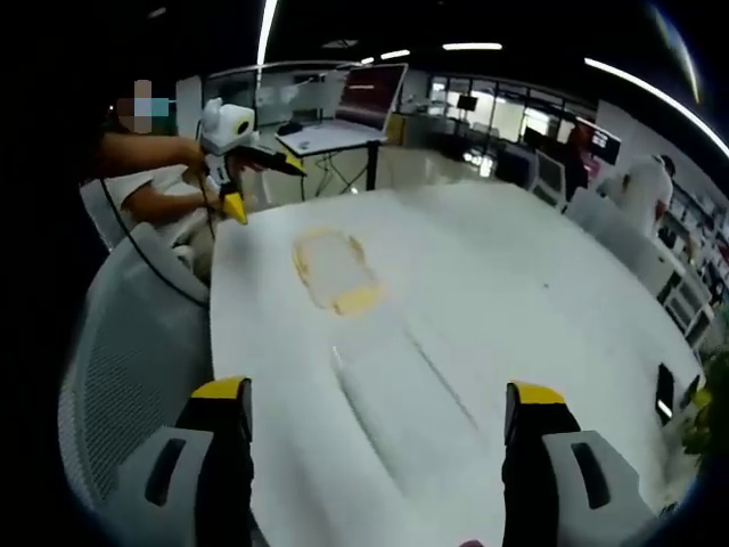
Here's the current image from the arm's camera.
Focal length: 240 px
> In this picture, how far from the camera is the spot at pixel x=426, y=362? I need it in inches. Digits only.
11.1
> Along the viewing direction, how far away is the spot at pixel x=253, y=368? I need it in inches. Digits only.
10.0
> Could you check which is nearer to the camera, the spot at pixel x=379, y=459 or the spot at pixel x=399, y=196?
spot at pixel x=379, y=459
